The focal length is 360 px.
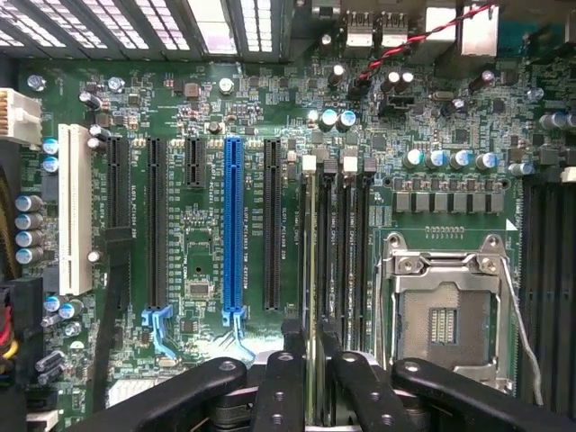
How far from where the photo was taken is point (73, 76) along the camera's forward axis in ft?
0.613

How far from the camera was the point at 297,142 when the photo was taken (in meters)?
0.192

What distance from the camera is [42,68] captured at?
0.611ft

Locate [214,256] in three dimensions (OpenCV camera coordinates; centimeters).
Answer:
(-3.9, 1.9, 19.3)

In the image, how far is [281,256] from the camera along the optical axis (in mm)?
193

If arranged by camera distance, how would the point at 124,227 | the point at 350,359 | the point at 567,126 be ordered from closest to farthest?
the point at 350,359 < the point at 124,227 < the point at 567,126

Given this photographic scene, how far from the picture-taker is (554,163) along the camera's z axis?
0.191 meters

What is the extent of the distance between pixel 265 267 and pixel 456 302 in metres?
0.107

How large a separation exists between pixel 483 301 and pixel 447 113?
0.105 meters

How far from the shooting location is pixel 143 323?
0.177m

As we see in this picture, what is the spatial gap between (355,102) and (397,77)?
24 millimetres

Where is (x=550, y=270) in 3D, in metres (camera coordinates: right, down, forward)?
(0.147, 0.028, 0.196)

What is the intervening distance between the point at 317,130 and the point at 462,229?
97 mm

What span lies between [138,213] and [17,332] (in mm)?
78

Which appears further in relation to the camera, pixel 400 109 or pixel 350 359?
pixel 400 109

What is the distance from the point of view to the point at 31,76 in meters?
0.183

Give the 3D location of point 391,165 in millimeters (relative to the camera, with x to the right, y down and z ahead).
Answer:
(57, -30, 194)

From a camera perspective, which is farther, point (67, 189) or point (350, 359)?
point (67, 189)

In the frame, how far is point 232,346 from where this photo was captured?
0.639 feet

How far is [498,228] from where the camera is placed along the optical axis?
0.646 feet

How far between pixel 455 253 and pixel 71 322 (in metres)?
0.212

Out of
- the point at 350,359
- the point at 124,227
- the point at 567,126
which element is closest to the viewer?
the point at 350,359

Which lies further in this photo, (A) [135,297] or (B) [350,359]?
(A) [135,297]
